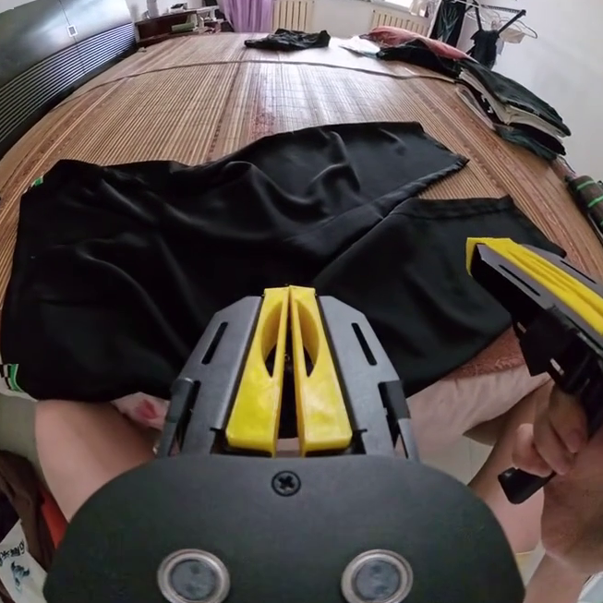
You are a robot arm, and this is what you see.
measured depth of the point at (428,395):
0.268 m
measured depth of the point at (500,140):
0.549 m
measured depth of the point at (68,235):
0.278 m
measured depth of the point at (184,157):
0.397 m
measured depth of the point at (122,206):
0.304 m
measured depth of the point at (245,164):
0.343 m
